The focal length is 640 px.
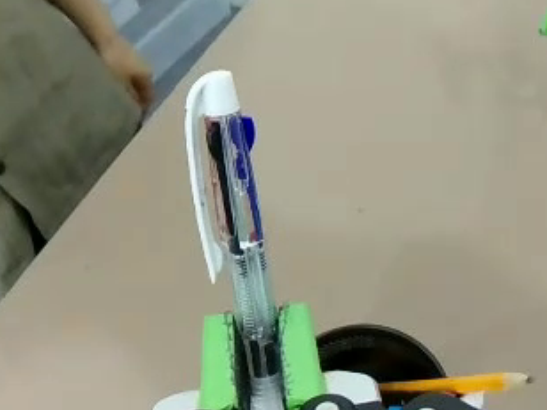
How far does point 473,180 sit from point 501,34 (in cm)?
13.8

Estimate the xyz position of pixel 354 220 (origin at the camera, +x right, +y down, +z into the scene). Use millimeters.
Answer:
(52, 11, 414)

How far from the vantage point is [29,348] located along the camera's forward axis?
39.7 centimetres

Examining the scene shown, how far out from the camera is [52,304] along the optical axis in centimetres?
41.1

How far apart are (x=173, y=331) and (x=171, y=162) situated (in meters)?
0.126

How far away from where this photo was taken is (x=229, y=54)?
498 millimetres

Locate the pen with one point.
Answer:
(229,192)

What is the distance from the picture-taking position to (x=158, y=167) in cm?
45.4

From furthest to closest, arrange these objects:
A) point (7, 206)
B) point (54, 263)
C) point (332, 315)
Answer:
1. point (7, 206)
2. point (54, 263)
3. point (332, 315)

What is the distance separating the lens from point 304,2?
0.517 meters

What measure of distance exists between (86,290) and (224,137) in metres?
0.321

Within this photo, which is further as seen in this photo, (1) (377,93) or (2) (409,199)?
(1) (377,93)

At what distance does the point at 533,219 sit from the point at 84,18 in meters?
0.489

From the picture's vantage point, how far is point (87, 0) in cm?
63.8

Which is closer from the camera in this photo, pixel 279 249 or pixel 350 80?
pixel 279 249

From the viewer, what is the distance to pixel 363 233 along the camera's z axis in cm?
41.0

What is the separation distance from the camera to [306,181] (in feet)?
1.421

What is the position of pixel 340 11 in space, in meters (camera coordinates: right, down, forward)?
(0.056, -0.157, 0.507)
